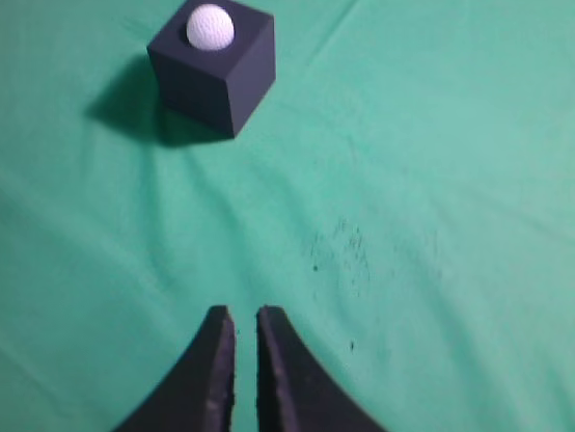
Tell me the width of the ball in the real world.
~39 mm
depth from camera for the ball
~424 mm
